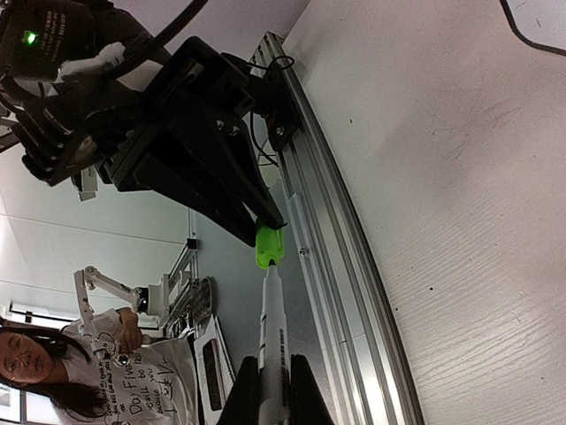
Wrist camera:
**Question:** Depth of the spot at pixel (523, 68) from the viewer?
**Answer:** The spot at pixel (523, 68) sits about 6.7 inches away.

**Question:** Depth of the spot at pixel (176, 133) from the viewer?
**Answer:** The spot at pixel (176, 133) sits about 5.7 inches away.

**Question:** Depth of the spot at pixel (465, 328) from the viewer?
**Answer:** The spot at pixel (465, 328) sits about 7.7 inches away.

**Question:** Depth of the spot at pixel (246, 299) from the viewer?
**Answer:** The spot at pixel (246, 299) sits about 20.1 inches away.

